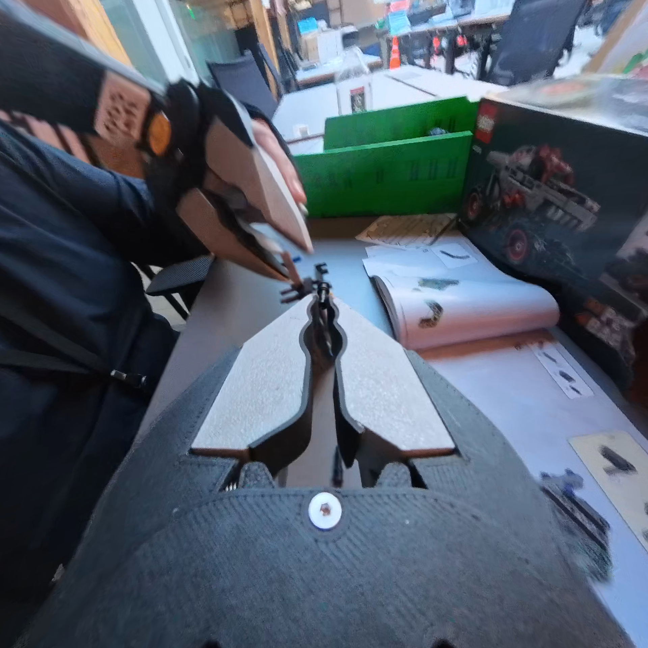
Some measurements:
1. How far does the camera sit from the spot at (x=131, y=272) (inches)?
15.1 inches
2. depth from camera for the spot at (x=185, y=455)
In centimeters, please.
6.3 centimeters
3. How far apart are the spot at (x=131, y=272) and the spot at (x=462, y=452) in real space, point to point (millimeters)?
452 millimeters
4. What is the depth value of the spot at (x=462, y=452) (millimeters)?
64 millimeters
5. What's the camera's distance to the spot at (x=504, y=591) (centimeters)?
4.1 centimeters
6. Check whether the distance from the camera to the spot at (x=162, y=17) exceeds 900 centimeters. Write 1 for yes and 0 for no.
0
